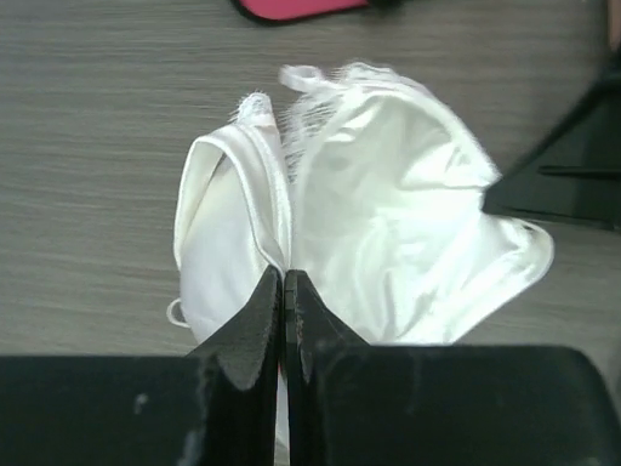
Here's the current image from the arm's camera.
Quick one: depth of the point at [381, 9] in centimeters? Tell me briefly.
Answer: Roughly 28.9 cm from the viewpoint.
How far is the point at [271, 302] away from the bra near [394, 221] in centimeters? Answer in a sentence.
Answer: That's roughly 14.1 cm.
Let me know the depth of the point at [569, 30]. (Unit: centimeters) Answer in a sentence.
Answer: The camera is 29.7 cm from the point at [569, 30].
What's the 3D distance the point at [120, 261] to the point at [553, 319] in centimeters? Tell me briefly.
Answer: 24.6 cm
